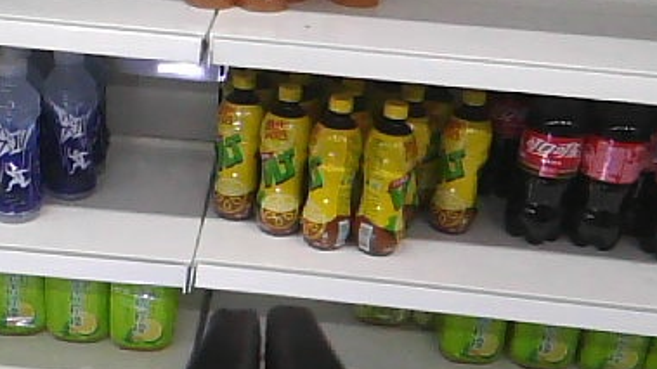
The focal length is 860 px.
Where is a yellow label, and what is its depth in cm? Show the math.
Pixel: (240, 122)
Edges: (237, 195), (241, 105)
Size in pixels = sqrt((241 - 237)**2 + (195 - 105)**2) = 90 px
Real size ~ 10.6 cm
Depth = focal length * real size / size in pixels = 860 * 10.6 / 90 = 101.3 cm
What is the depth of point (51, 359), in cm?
128.5
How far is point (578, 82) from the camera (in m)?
0.941
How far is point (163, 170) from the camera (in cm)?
110.4
